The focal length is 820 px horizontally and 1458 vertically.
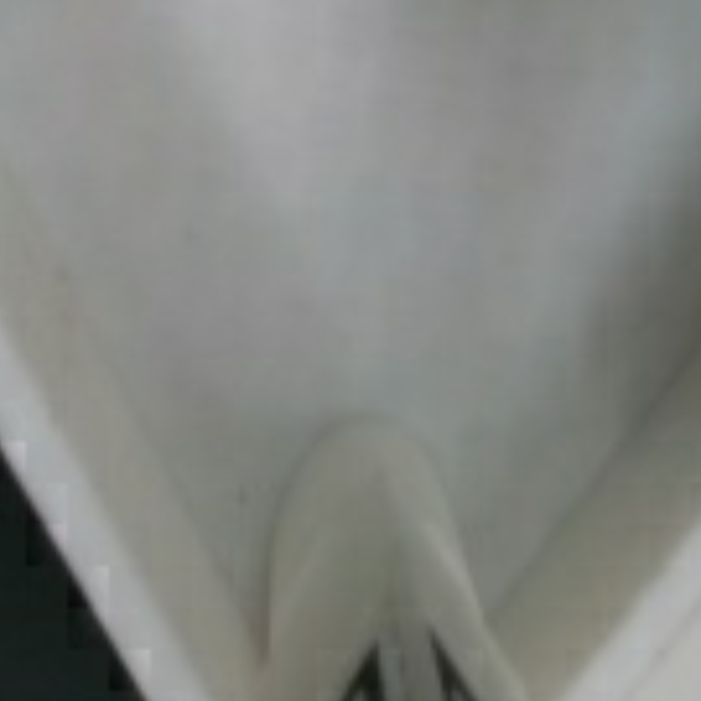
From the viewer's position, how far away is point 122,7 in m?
0.130

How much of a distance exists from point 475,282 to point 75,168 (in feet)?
0.213

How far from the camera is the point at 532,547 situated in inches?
5.80

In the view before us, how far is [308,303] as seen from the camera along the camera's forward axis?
138 millimetres

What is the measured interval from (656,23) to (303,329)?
0.216ft

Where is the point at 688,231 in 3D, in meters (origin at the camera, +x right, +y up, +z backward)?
(0.059, 0.012, -0.142)

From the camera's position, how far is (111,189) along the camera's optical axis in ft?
0.437

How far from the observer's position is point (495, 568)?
0.147m

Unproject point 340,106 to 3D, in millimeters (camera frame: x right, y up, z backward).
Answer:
(-2, 22, -134)

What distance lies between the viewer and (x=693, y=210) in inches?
5.56

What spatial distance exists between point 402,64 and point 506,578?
0.055m

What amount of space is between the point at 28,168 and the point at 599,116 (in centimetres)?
9.2

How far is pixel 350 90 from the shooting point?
0.440 feet

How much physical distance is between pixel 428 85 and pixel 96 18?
0.052 meters

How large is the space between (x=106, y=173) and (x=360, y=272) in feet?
0.134

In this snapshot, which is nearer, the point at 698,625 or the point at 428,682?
the point at 428,682

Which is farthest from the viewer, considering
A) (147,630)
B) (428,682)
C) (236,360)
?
(236,360)

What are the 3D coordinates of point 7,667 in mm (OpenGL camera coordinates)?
(-58, -30, -143)

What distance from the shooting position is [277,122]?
134 millimetres

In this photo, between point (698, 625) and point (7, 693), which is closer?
point (698, 625)

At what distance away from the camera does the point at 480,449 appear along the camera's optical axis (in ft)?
0.472

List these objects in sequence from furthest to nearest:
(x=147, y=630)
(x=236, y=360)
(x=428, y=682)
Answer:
(x=236, y=360) > (x=147, y=630) > (x=428, y=682)

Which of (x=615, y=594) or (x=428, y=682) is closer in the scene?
(x=428, y=682)
